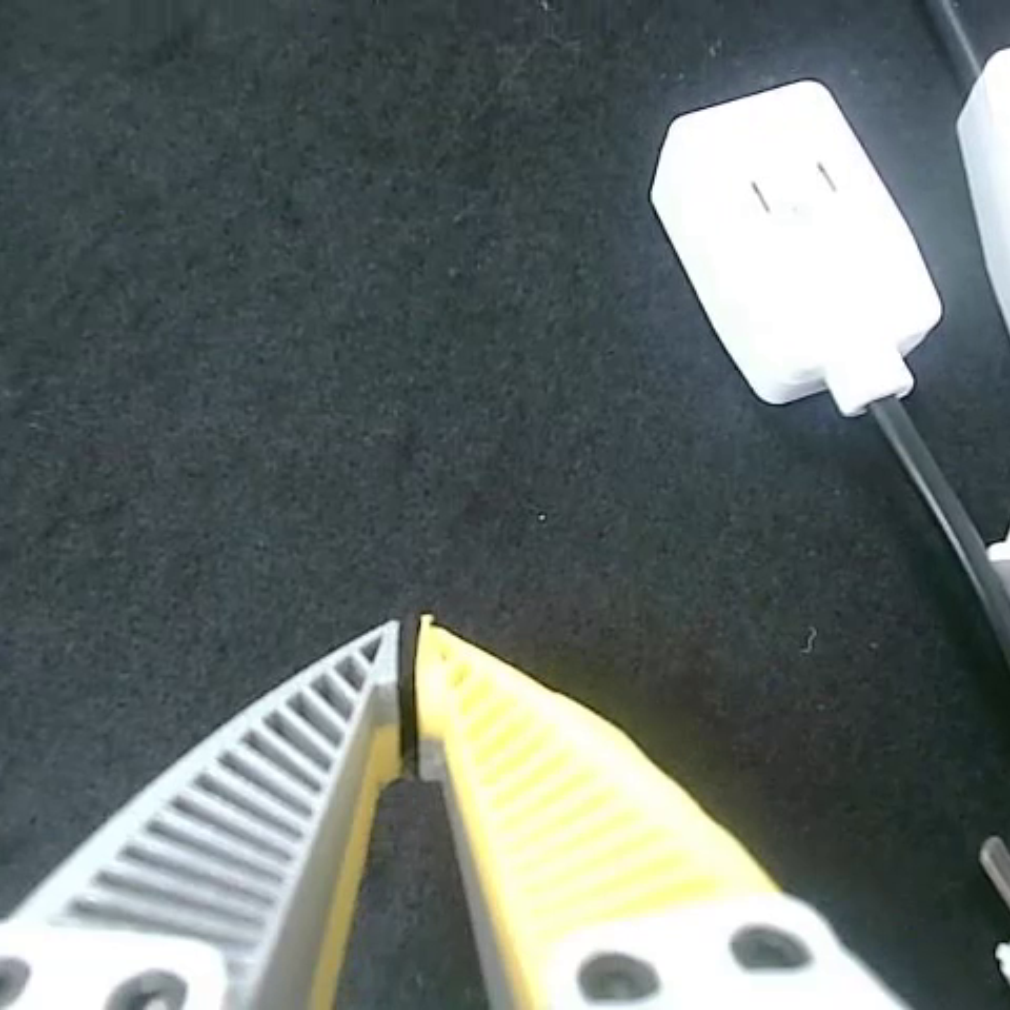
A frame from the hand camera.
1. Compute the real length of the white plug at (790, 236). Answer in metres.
Roughly 0.055 metres
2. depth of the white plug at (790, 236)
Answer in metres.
Roughly 0.154 metres
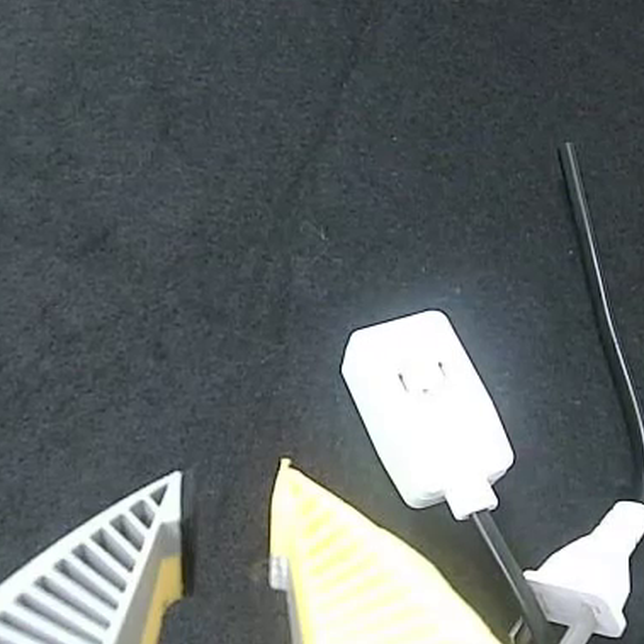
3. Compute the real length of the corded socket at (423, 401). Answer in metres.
Roughly 0.055 metres
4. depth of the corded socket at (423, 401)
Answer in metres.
Roughly 0.204 metres
